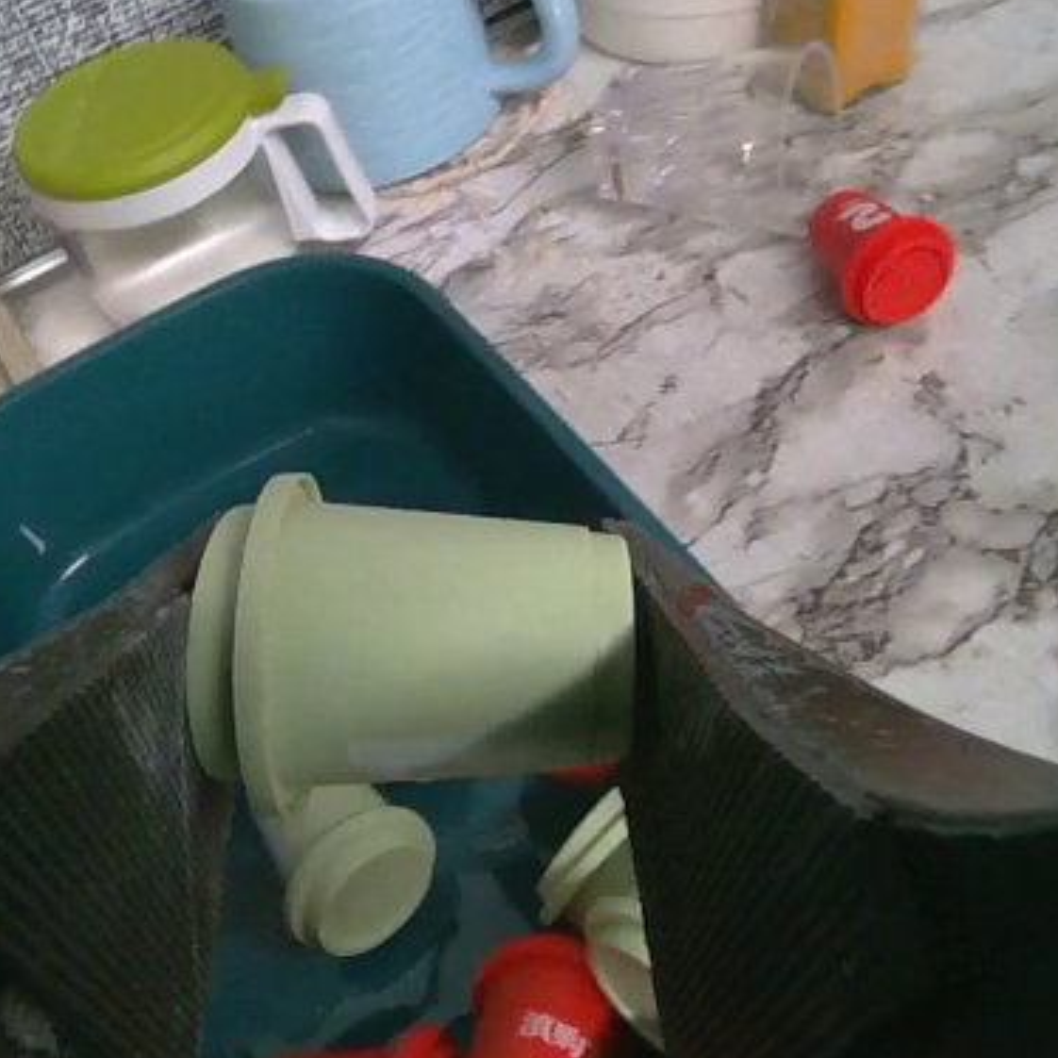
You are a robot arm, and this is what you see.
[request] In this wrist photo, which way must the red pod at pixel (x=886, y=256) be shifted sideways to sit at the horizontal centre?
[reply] left
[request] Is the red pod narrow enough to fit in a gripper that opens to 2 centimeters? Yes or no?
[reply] no
